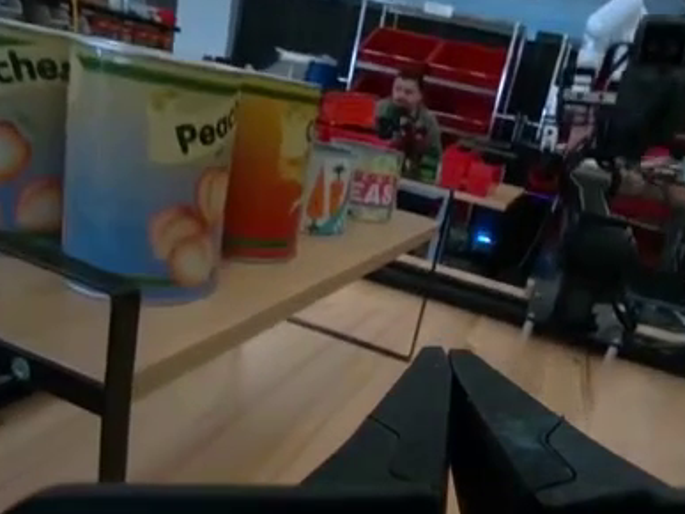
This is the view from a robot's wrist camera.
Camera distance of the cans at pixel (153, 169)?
23.1 centimeters

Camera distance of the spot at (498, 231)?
355.1 centimeters

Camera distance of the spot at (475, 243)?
359.8 centimeters

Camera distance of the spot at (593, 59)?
213.4 centimeters

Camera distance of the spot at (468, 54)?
467.3 centimeters

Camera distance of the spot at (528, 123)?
445.0 centimeters

